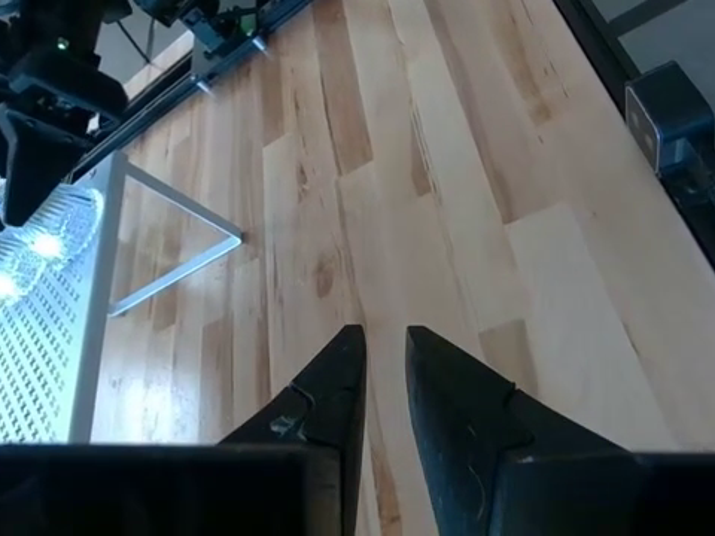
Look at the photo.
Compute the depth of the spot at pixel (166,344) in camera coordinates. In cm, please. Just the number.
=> 51.1
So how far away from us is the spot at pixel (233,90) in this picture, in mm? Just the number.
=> 653
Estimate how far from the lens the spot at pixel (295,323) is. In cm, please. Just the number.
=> 42.1
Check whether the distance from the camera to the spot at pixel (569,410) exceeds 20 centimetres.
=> yes
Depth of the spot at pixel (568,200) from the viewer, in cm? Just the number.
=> 33.0
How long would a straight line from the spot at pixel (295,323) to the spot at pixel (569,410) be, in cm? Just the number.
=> 22.8
